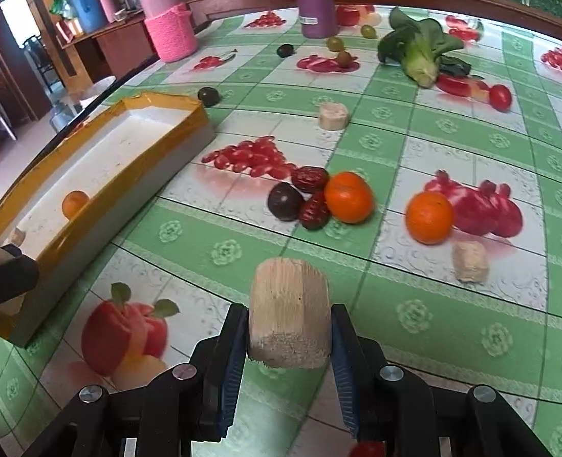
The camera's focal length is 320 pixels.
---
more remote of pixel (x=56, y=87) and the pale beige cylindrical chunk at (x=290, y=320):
pixel (x=56, y=87)
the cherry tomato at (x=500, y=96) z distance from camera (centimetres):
27
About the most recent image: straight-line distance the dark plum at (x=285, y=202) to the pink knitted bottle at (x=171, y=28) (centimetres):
45
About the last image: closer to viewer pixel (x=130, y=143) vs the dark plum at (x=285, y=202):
dark plum at (x=285, y=202)
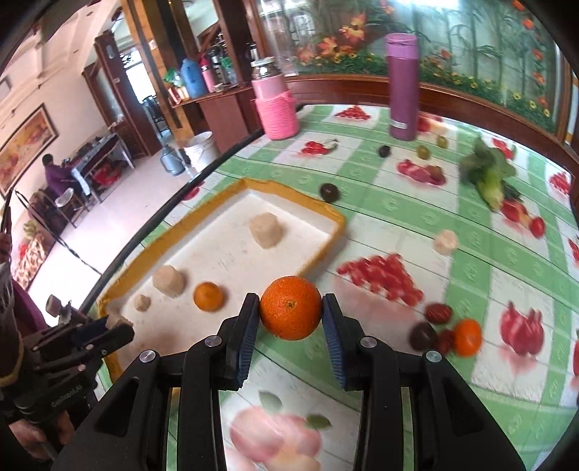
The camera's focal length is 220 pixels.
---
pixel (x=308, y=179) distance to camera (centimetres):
34
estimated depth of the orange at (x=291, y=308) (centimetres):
11
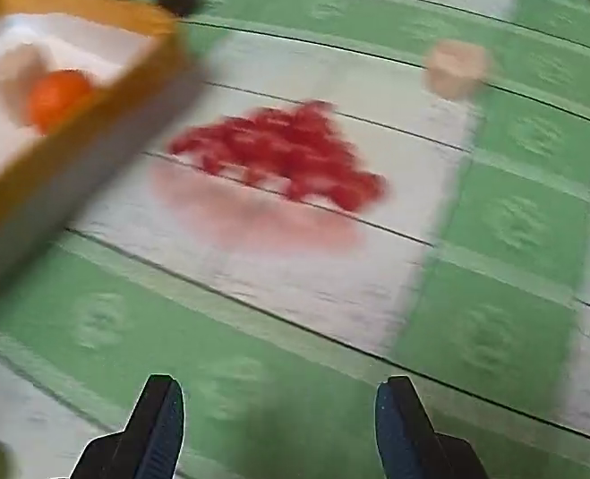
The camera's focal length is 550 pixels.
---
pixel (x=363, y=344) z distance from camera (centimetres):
17
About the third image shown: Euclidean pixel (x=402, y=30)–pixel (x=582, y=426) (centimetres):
21
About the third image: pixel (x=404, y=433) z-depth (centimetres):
10
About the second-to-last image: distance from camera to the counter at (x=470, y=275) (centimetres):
18
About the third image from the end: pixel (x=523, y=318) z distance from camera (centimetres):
15
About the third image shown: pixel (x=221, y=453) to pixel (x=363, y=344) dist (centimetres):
6
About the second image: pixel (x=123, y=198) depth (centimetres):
230
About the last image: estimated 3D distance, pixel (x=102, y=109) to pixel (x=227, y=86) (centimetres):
7
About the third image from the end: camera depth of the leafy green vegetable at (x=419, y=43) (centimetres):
31
